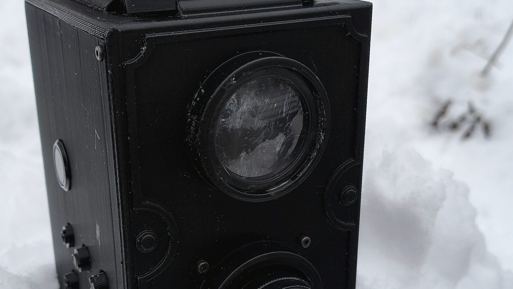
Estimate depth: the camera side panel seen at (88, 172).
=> 264 mm
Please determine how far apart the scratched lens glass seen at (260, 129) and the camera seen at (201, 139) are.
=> 23 mm
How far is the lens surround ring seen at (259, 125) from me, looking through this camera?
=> 248 mm
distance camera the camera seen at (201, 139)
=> 235 mm
